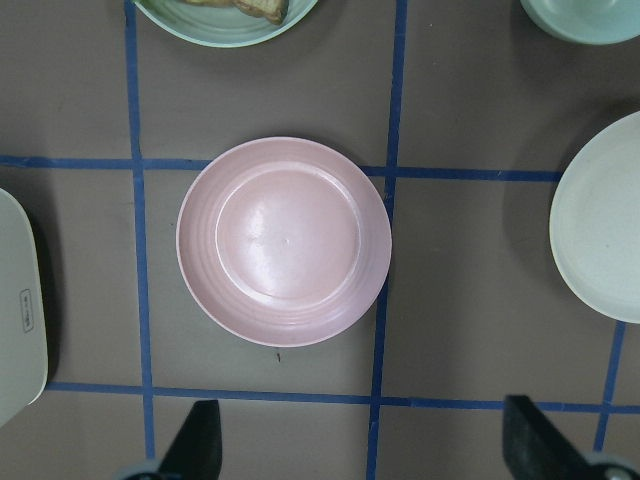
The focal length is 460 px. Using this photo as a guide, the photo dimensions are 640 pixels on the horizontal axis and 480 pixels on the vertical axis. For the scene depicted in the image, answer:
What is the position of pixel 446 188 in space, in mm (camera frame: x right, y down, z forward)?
(119, -51, 445)

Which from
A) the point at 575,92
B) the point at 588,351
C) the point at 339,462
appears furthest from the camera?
the point at 339,462

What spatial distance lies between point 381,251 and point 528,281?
0.153 m

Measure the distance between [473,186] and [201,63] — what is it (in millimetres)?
279

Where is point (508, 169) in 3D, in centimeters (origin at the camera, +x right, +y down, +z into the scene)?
(17.6, -6.9, 43.9)

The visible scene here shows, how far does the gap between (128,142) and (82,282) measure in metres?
0.152

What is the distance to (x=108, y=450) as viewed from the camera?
0.516m

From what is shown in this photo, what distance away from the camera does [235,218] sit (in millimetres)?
452

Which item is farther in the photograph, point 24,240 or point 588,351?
point 588,351

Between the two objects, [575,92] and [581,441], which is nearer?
[575,92]

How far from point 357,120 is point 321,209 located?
0.296ft

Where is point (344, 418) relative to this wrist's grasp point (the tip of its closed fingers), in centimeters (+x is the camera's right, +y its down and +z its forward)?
(1.1, 13.3, 34.1)

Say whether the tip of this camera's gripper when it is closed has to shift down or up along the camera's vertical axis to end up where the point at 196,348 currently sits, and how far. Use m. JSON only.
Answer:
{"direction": "down", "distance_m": 0.055}

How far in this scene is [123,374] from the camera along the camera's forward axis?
495mm

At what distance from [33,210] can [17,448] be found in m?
0.276

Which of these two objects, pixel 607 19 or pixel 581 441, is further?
pixel 581 441

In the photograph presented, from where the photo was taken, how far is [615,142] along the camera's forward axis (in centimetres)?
41.4

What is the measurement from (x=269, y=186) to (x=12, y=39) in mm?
271

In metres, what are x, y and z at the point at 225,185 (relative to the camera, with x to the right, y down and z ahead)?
(-0.092, -0.053, 0.439)

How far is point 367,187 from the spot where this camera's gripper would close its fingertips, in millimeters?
294

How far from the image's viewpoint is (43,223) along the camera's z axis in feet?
1.511

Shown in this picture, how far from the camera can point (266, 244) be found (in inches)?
18.07

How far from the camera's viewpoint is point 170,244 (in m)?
0.466

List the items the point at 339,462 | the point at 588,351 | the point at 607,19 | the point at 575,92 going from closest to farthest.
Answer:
1. the point at 607,19
2. the point at 575,92
3. the point at 588,351
4. the point at 339,462

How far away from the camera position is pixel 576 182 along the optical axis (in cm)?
42.5

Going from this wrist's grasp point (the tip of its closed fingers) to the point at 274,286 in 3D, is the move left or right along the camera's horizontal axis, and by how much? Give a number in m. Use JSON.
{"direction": "left", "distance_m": 0.061}

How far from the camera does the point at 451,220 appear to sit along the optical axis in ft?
1.483
